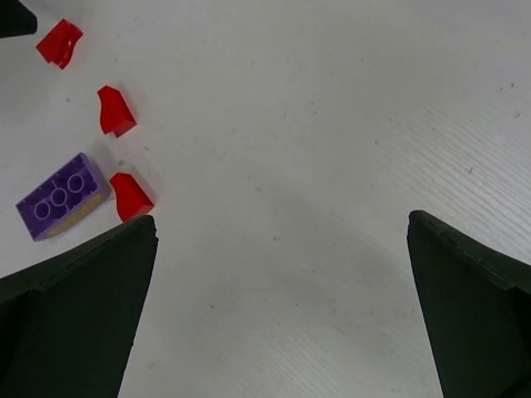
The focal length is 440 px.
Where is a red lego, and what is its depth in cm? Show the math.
Location: (116, 110)
Edges: (101, 89), (123, 133)
Size in the image = sqrt((123 - 101)^2 + (133 - 89)^2) = 49 px
True size: about 3.5 cm
Distance = focal length * true size / size in the image = 440 * 3.5 / 49 = 31.4 cm
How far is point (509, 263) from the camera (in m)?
0.10
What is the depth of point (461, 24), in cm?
28.1
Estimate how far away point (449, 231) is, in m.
0.12
